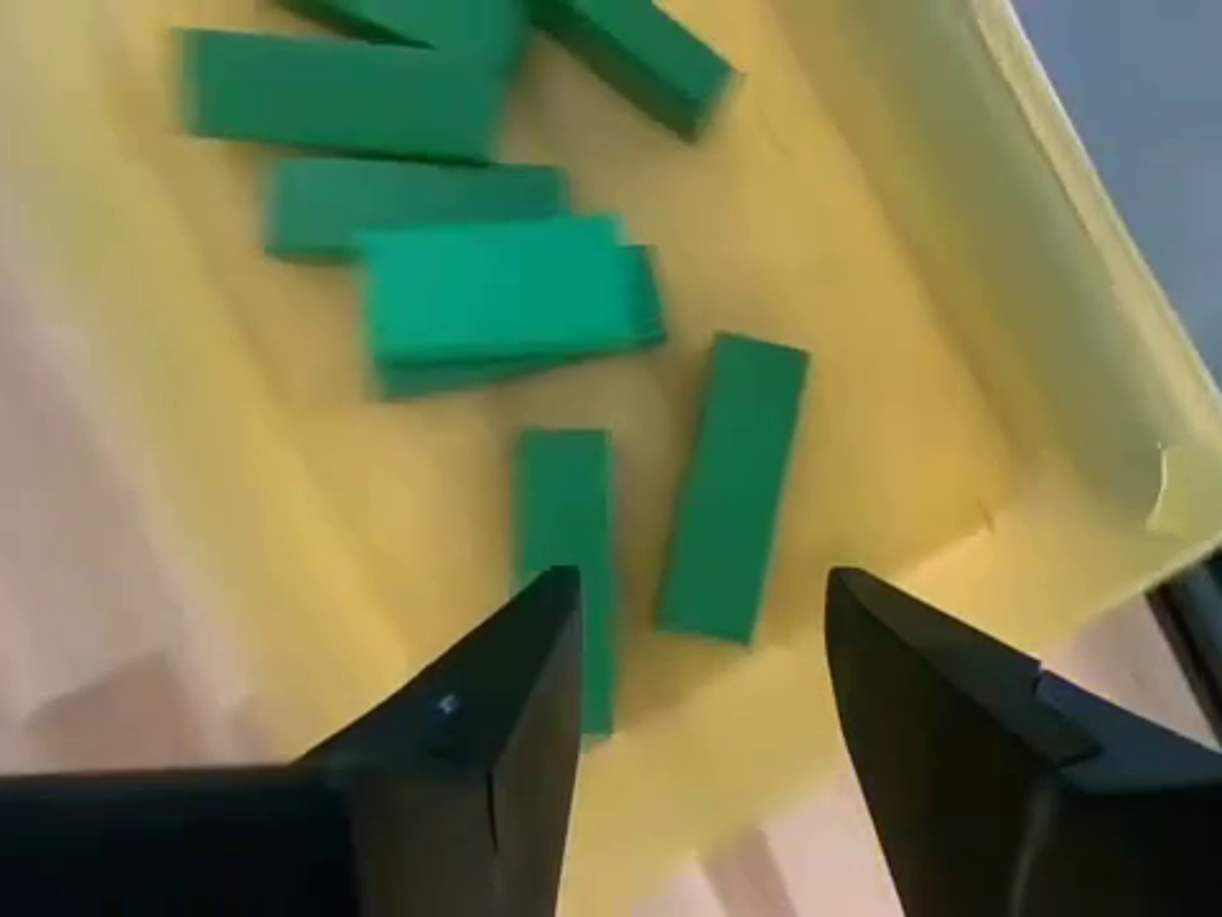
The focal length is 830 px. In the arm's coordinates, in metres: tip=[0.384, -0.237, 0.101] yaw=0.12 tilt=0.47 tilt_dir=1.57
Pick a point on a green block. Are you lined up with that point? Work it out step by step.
Green block: pixel (719, 561)
Spot straight below the gripper: (669, 576)
Gap right in the image: about 0.013 m
Gap up in the image: about 0.004 m
Image right, in the arm's axes = (cos(yaw), sin(yaw)) = (cos(0.12), sin(0.12)) = (0.993, 0.120)
Image up, in the arm's axes = (-sin(yaw), cos(yaw)) = (-0.120, 0.993)
Move = gap right * image right + gap up * image up = 0.013 * (0.993, 0.120) + 0.004 * (-0.120, 0.993) = (0.012, 0.006) m
Goal = tip + move = (0.384, -0.237) + (0.012, 0.006) = (0.396, -0.231) m
Distance to move = sqrt(0.012^2 + 0.006^2) = 0.013 m
Lined up (within 0.02 m)? 0.013 < 0.02, so yes
